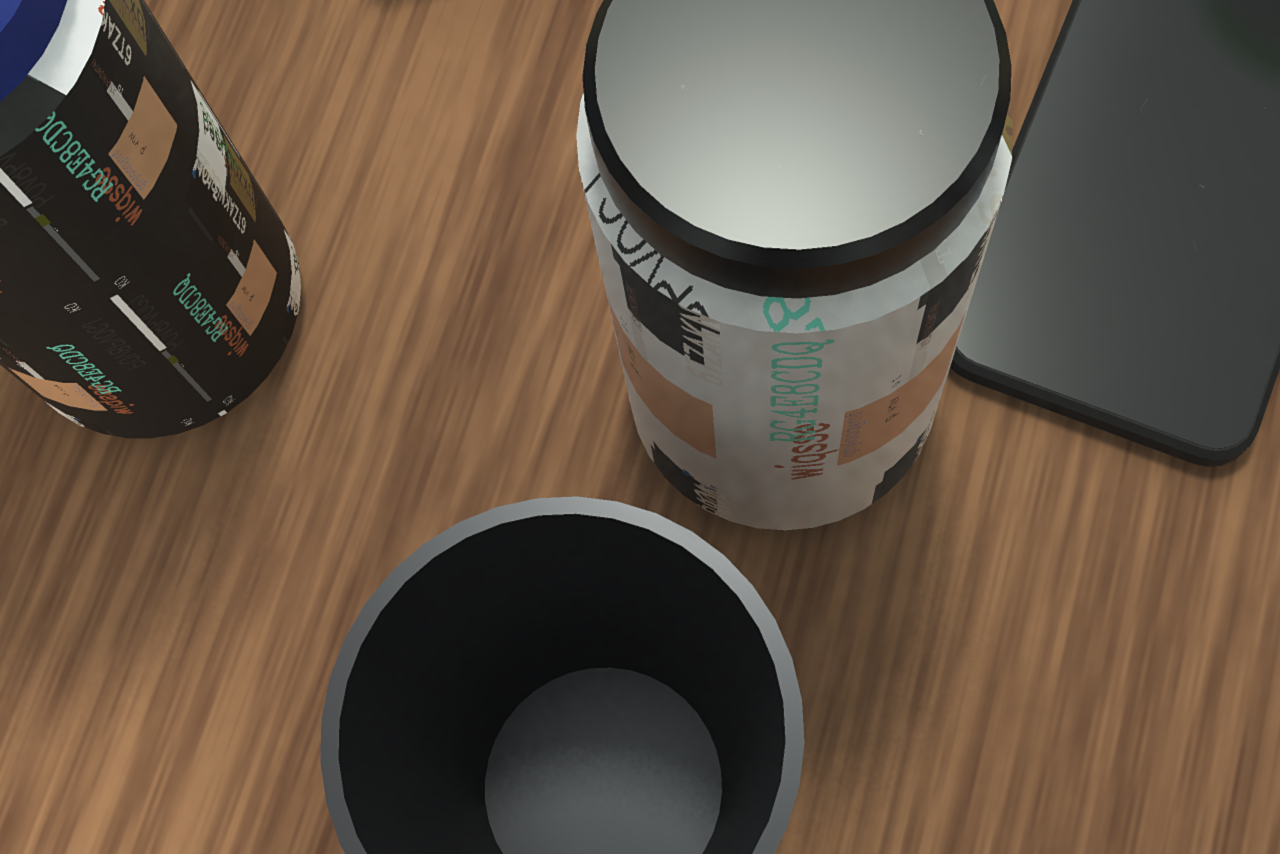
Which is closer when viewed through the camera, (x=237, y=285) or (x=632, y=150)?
(x=632, y=150)

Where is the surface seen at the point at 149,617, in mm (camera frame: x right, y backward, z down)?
(-107, -373, 42)

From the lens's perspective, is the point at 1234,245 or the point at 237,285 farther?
the point at 1234,245

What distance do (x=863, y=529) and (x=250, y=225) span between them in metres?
0.145

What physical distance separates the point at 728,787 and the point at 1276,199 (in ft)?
0.583

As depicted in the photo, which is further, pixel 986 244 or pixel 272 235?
pixel 272 235

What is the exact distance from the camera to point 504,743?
356 mm

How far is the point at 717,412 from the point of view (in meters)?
0.298

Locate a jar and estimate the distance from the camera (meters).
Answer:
(791, 233), 0.237 meters

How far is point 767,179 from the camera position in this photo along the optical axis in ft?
0.788

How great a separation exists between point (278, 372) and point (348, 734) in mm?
129

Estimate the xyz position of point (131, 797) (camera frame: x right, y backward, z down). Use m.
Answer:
(-0.108, -0.361, 0.079)

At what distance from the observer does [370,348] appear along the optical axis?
0.390 m

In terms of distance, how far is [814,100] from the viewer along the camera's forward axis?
244mm

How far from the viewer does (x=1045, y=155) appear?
0.385 metres

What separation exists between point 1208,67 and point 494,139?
0.543ft

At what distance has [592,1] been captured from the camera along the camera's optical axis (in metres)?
0.414

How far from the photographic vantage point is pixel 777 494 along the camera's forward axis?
1.109ft
